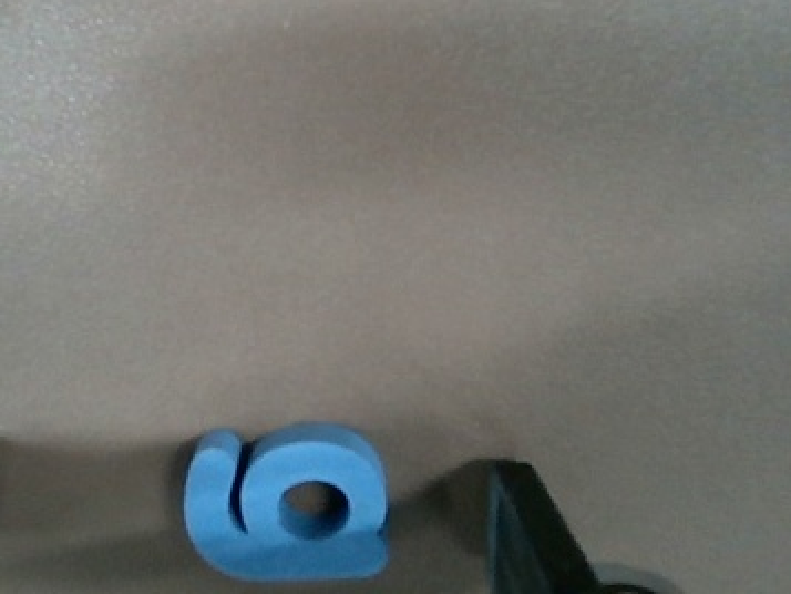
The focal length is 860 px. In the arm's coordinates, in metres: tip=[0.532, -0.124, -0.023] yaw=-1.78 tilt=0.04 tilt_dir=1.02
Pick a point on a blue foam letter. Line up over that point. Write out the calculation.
Blue foam letter: at (247, 528)
Spot straight below the gripper: (236, 502)
Offset right in the picture ~ 0.004 m
Offset up in the picture ~ 0.006 m (as if seen from straight overhead; perspective puts the point's pixel below the landing spot)
Picture right, in the arm's axes = (cos(yaw), sin(yaw)) = (cos(-1.78), sin(-1.78)) = (-0.208, -0.978)
Picture up, in the arm's axes = (-sin(yaw), cos(yaw)) = (0.978, -0.208)
Move = offset right * picture right + offset up * picture up = 0.004 * (-0.208, -0.978) + 0.006 * (0.978, -0.208) = (0.005, -0.005) m
New position = tip + move = (0.532, -0.124) + (0.005, -0.005) = (0.537, -0.129) m
Distance to move = sqrt(0.005**2 + (-0.005)**2) = 0.007 m
Lined up already (within 0.02 m)? 0.007 < 0.02, so yes
